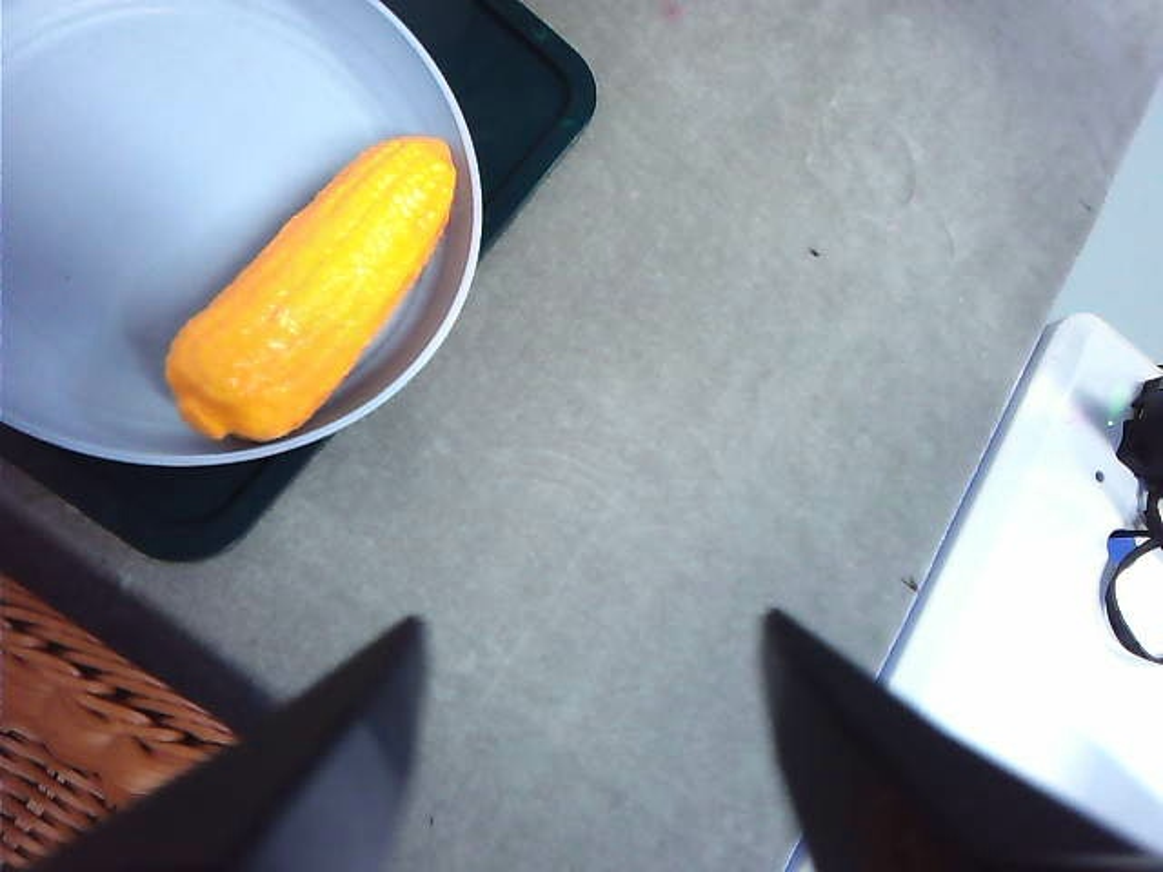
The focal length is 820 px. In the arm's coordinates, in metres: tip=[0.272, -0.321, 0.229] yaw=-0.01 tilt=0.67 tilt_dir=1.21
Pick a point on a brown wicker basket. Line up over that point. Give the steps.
Brown wicker basket: pixel (80, 725)
Spot straight below the gripper: (458, 654)
Gap right in the image ≈ -0.109 m
Gap up in the image ≈ -0.019 m
Image right, in the arm's axes = (cos(yaw), sin(yaw)) = (cos(-0.01), sin(-0.01)) = (1.000, -0.010)
Image up, in the arm's axes = (-sin(yaw), cos(yaw)) = (0.010, 1.000)
Move = gap right × image right + gap up × image up = -0.109 × (1.000, -0.010) + (-0.019) × (0.010, 1.000) = (-0.109, -0.018) m
New position = tip + move = (0.272, -0.321) + (-0.109, -0.018) = (0.163, -0.339) m
Distance to move = √((-0.109)² + (-0.018)²) = 0.110 m
Lined up already (within 0.02 m)? 0.110 ≥ 0.02, so no
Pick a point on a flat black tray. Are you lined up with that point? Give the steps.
Flat black tray: pixel (527, 73)
Spot straight below the gripper: (458, 654)
Gap right in the image ≈ 0.021 m
Gap up in the image ≈ 0.247 m
Image right, in the arm's axes = (cos(yaw), sin(yaw)) = (cos(-0.01), sin(-0.01)) = (1.000, -0.010)
Image up, in the arm's axes = (-sin(yaw), cos(yaw)) = (0.010, 1.000)
Move = gap right × image right + gap up × image up = 0.021 × (1.000, -0.010) + 0.247 × (0.010, 1.000) = (0.023, 0.247) m
New position = tip + move = (0.272, -0.321) + (0.023, 0.247) = (0.295, -0.074) m
Distance to move = √(0.023² + 0.247²) = 0.248 m
Lined up (within 0.02 m)? 0.248 ≥ 0.02, so no
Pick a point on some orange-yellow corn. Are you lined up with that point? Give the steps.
Orange-yellow corn: pixel (311, 289)
Spot straight below the gripper: (458, 654)
Gap right in the image ≈ -0.058 m
Gap up in the image ≈ 0.114 m
Image right, in the arm's axes = (cos(yaw), sin(yaw)) = (cos(-0.01), sin(-0.01)) = (1.000, -0.010)
Image up, in the arm's axes = (-sin(yaw), cos(yaw)) = (0.010, 1.000)
Move = gap right × image right + gap up × image up = -0.058 × (1.000, -0.010) + 0.114 × (0.010, 1.000) = (-0.057, 0.115) m
New position = tip + move = (0.272, -0.321) + (-0.057, 0.115) = (0.215, -0.206) m
Distance to move = √((-0.057)² + 0.115²) = 0.128 m
Lined up (within 0.02 m)? 0.128 ≥ 0.02, so no
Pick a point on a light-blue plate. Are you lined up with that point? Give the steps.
Light-blue plate: pixel (146, 146)
Spot straight below the gripper: (458, 654)
Gap right in the image ≈ -0.124 m
Gap up in the image ≈ 0.185 m
Image right, in the arm's axes = (cos(yaw), sin(yaw)) = (cos(-0.01), sin(-0.01)) = (1.000, -0.010)
Image up, in the arm's axes = (-sin(yaw), cos(yaw)) = (0.010, 1.000)
Move = gap right × image right + gap up × image up = -0.124 × (1.000, -0.010) + 0.185 × (0.010, 1.000) = (-0.122, 0.186) m
New position = tip + move = (0.272, -0.321) + (-0.122, 0.186) = (0.150, -0.135) m
Distance to move = √((-0.122)² + 0.186²) = 0.222 m
Lined up (within 0.02 m)? 0.222 ≥ 0.02, so no
